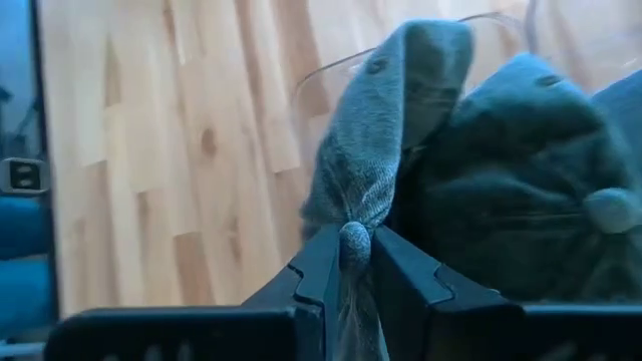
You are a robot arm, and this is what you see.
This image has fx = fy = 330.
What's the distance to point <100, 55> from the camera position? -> ~44.8cm
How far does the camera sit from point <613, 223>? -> ~12.4cm
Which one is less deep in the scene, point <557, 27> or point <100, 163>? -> point <557, 27>
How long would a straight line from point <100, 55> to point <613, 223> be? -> ~57.0cm
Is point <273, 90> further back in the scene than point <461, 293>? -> yes
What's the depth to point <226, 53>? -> ~39.3cm
